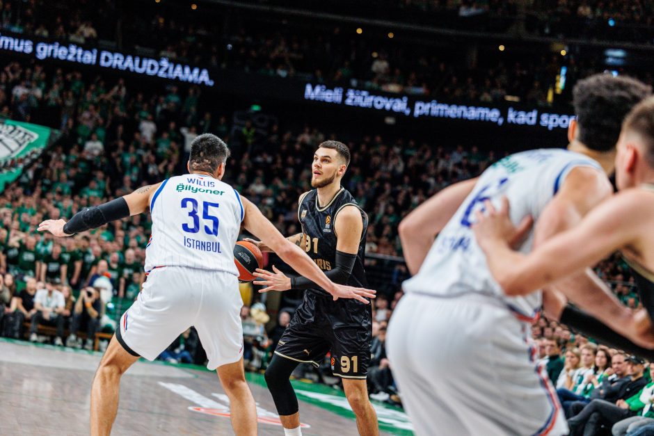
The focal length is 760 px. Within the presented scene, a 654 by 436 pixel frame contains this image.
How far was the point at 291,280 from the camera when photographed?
559 cm

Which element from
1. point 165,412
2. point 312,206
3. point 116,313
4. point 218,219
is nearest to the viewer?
point 218,219

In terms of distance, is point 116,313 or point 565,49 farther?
point 565,49

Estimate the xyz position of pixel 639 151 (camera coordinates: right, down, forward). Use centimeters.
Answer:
(100, -21, 243)

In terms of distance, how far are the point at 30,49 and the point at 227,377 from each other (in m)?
19.5

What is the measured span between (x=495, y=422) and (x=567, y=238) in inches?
27.9

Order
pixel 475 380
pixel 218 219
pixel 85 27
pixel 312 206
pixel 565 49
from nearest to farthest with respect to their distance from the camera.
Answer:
pixel 475 380 → pixel 218 219 → pixel 312 206 → pixel 85 27 → pixel 565 49

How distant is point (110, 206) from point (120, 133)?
689 inches

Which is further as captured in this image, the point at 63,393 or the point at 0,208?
the point at 0,208

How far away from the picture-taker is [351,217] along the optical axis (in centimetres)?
595

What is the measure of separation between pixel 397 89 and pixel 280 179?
5.24 meters

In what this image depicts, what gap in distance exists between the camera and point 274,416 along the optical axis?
8664 millimetres

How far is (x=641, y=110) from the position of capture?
2406 mm

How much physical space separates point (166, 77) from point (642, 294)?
21.2m

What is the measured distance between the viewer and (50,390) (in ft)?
27.3

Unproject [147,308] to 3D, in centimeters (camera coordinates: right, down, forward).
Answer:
(-110, 56, 466)

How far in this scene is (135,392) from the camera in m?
9.20

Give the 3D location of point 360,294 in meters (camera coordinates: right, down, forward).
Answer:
(0.23, 0.52, 5.16)

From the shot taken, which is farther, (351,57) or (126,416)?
(351,57)

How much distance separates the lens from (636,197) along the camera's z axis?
2262mm

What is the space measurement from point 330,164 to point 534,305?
12.0 ft

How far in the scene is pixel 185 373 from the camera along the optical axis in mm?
12500

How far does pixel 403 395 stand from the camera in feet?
9.39
